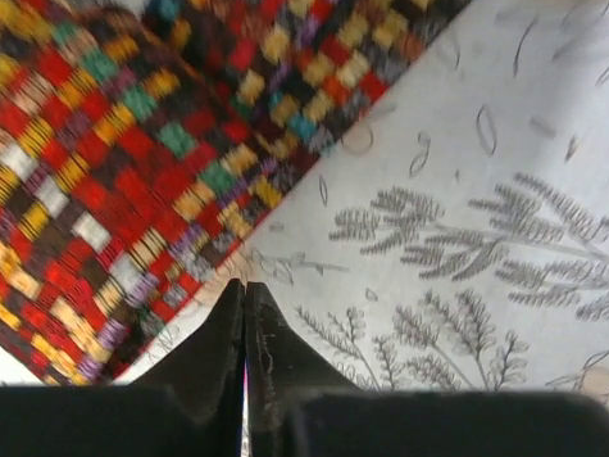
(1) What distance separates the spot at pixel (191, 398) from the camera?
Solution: I'd estimate 7.2 cm.
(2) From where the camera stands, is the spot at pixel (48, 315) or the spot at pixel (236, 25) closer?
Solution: The spot at pixel (48, 315) is closest.
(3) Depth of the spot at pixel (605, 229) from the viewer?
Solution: I'd estimate 15.5 cm.
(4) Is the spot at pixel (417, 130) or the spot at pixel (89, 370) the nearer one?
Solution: I'd say the spot at pixel (89, 370).
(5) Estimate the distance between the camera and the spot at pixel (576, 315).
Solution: The camera is 16.4 cm from the spot at pixel (576, 315).
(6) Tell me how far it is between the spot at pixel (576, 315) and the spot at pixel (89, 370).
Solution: My estimate is 13.3 cm.
